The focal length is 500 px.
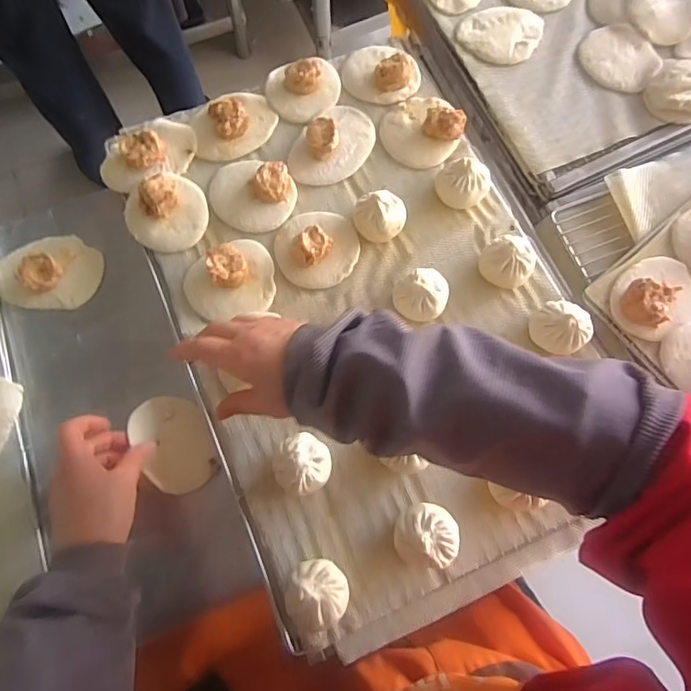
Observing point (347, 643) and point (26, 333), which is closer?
point (347, 643)

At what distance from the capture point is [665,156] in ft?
1.953

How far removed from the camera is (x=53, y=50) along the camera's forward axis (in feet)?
3.189

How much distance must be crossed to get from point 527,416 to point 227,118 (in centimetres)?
47.2

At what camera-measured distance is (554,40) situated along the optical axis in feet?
2.032

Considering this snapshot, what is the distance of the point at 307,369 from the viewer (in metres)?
0.335

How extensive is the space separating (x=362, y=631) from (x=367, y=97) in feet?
1.922

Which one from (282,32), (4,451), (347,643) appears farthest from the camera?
(282,32)

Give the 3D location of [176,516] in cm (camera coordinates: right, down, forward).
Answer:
(-17.9, 18.2, 52.7)

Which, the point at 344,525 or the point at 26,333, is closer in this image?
the point at 344,525

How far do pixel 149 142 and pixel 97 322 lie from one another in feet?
0.691

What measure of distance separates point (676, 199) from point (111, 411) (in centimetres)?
66.6

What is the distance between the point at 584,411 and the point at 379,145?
417 mm

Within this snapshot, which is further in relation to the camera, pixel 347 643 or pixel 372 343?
pixel 347 643

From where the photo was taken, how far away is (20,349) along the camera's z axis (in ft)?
1.809

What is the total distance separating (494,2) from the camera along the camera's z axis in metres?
0.634

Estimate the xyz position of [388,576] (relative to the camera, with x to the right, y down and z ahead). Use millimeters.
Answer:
(40, 213, 457)

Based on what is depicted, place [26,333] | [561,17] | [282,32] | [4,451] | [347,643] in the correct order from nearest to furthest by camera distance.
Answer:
[347,643], [4,451], [26,333], [561,17], [282,32]

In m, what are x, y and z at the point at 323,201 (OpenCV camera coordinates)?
(-0.025, -0.163, 0.565)

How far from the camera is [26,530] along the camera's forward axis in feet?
1.673

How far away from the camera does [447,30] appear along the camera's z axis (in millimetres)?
614

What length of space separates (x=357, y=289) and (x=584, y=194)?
0.938 ft

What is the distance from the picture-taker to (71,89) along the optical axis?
1.041m
